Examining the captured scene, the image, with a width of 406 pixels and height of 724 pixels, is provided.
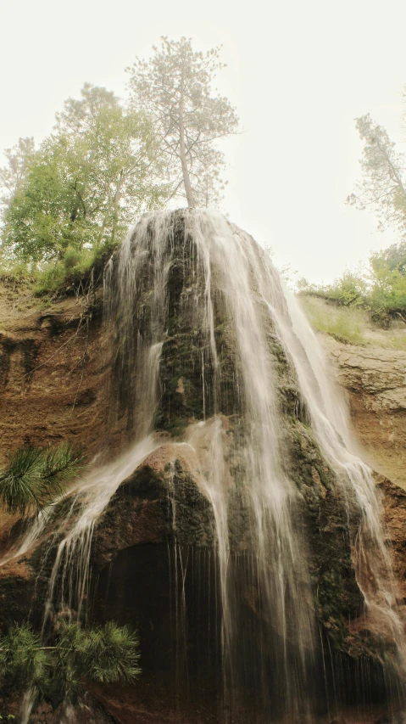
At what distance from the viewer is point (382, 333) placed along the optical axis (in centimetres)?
1244

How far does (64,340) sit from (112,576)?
6.45m

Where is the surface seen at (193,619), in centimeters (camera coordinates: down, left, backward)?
(311, 11, -516)

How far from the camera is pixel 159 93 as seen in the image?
20.0m

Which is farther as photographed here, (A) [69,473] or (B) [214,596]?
(B) [214,596]

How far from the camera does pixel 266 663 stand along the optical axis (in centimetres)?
501

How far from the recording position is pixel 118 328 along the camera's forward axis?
9.70 meters

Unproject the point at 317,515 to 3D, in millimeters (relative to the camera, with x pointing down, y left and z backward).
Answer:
(2040, -1522, -5680)

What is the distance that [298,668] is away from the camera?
4.97m

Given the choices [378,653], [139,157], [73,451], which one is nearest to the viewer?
[378,653]

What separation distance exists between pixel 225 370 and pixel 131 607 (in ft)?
11.8

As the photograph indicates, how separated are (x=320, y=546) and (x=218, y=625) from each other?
63.0 inches

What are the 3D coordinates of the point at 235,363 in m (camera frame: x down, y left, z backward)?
(0.03, -0.53, -7.07)

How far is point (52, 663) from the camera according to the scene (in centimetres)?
433

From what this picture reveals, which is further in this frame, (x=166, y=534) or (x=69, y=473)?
(x=166, y=534)

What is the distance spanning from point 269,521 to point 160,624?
1.81 meters

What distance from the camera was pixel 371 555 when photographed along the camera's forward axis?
6.01m

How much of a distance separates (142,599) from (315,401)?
4.70 metres

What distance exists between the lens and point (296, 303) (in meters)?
11.8

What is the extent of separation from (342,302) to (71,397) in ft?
30.1

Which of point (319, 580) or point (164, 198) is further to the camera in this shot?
point (164, 198)

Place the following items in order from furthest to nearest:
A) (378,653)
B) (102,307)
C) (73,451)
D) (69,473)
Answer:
(102,307), (73,451), (378,653), (69,473)

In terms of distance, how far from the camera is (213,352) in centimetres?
730
